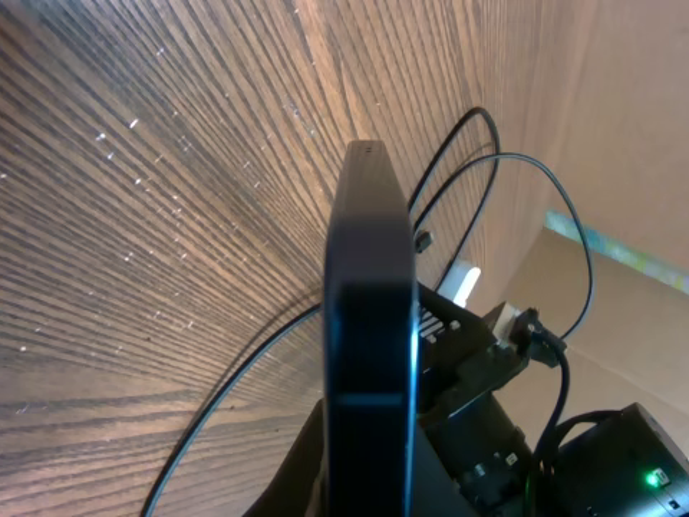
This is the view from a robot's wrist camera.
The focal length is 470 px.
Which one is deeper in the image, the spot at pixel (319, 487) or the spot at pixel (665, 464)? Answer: Of the two, the spot at pixel (665, 464) and the spot at pixel (319, 487), the farther is the spot at pixel (665, 464).
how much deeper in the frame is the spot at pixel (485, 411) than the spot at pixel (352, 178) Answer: The spot at pixel (485, 411) is farther from the camera than the spot at pixel (352, 178) by 18.8 centimeters.
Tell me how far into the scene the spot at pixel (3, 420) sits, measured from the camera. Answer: From the viewpoint of this photo, the spot at pixel (3, 420) is 16.1 centimeters away.
